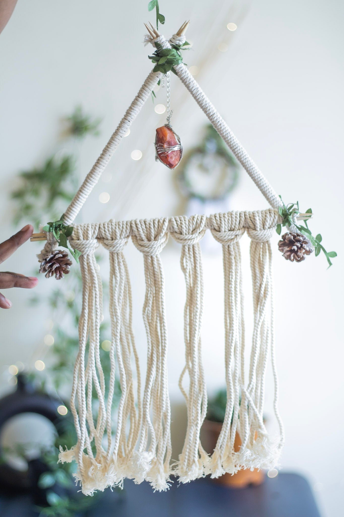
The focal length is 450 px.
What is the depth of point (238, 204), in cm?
58.5
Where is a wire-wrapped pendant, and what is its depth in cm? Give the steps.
Location: (168, 147)
Edge pixels: (163, 125), (173, 168)
Span in the image = √((173 − 163)² + (168 − 125)²) = 44 px
True span ≈ 4.1 cm
Depth = focal length × true span / span in the image = 450 × 4.1 / 44 = 41.9 cm
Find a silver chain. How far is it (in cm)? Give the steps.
Location: (167, 95)
Edge pixels: (167, 72), (169, 125)
Span in the image = √((169 − 167)² + (125 − 72)²) = 53 px
True span ≈ 5.0 cm
Depth = focal length × true span / span in the image = 450 × 5.0 / 53 = 42.5 cm
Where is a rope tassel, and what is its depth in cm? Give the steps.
Location: (156, 360)
Edge pixels: (152, 220), (156, 488)
Span in the image = √((156 − 152)² + (488 − 220)²) = 268 px
True span ≈ 25.8 cm
Depth = focal length × true span / span in the image = 450 × 25.8 / 268 = 43.3 cm
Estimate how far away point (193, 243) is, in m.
0.428
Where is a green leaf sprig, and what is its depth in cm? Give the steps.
Location: (303, 229)
Edge pixels: (279, 196), (331, 264)
Span in the image = √((331 − 279)² + (264 − 196)²) = 86 px
True span ≈ 7.9 cm
Depth = focal length × true span / span in the image = 450 × 7.9 / 86 = 41.3 cm
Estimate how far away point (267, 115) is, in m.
0.567
